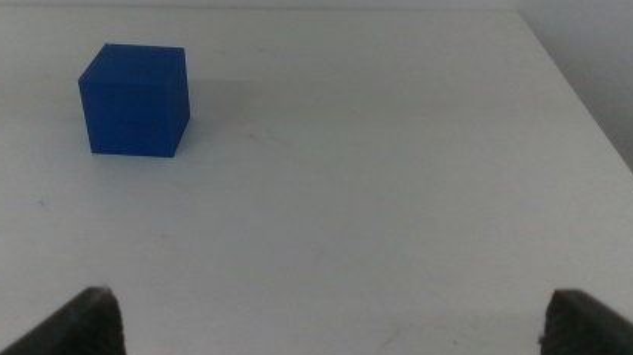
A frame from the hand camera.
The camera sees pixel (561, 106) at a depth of 0.501 metres.
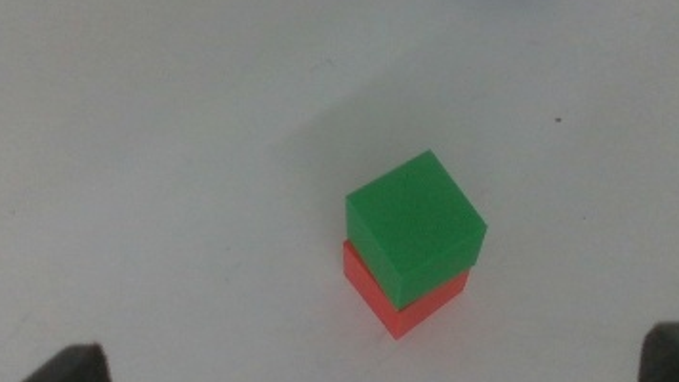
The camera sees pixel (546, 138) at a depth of 0.545 metres.
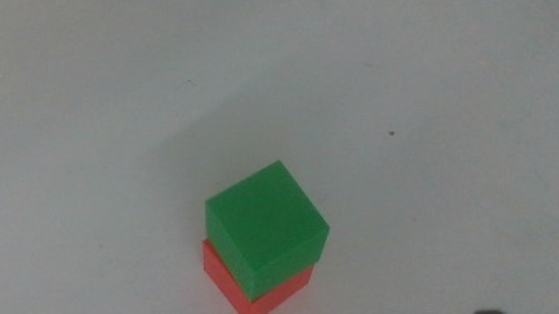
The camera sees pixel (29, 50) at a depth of 0.598 metres.
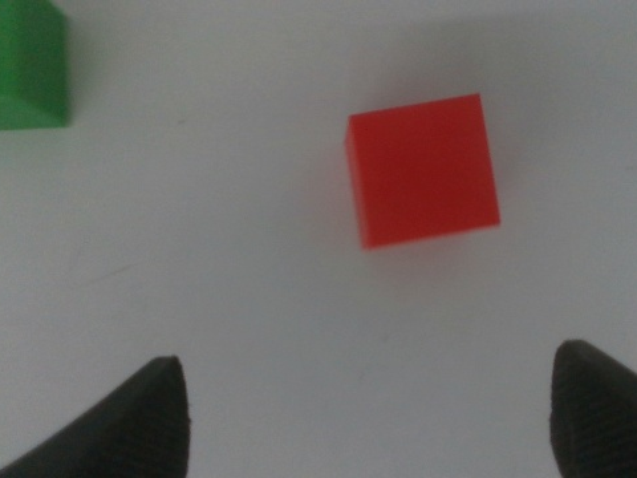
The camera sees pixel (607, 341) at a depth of 0.272 metres.
